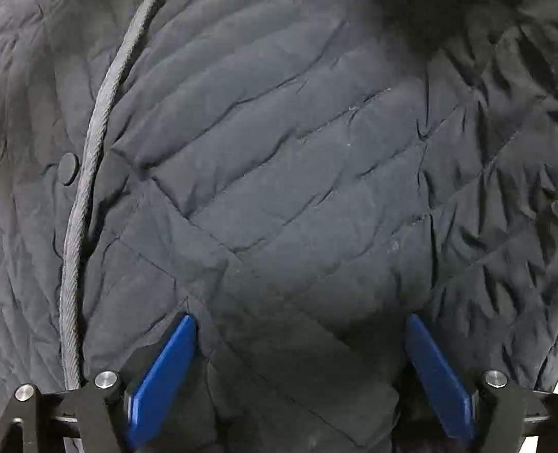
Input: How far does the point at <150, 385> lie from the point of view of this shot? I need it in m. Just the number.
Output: 0.070
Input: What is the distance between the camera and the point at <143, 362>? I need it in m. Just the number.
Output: 0.078
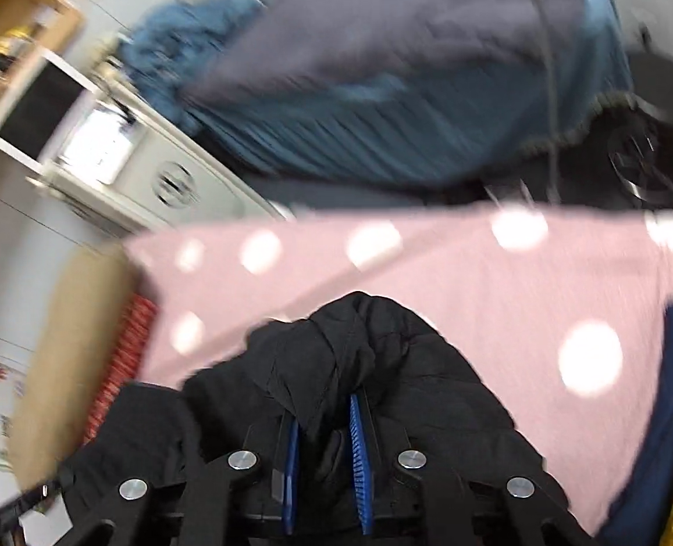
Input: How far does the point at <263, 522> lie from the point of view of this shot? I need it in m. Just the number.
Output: 0.059
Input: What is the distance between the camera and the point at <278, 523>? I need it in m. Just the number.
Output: 0.059
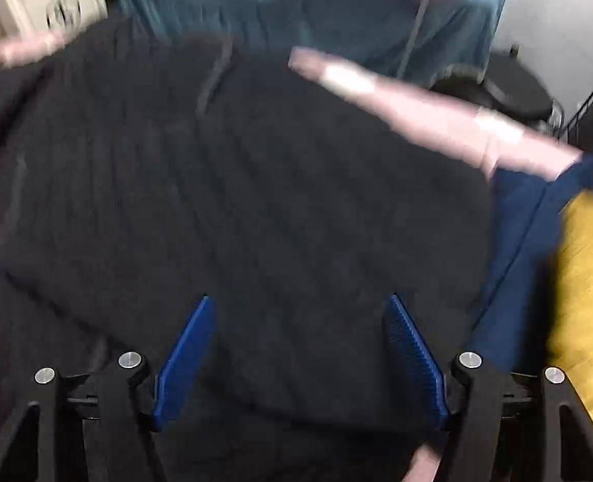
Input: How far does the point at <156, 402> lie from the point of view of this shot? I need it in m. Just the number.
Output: 0.067
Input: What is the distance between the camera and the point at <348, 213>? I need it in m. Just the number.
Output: 0.186
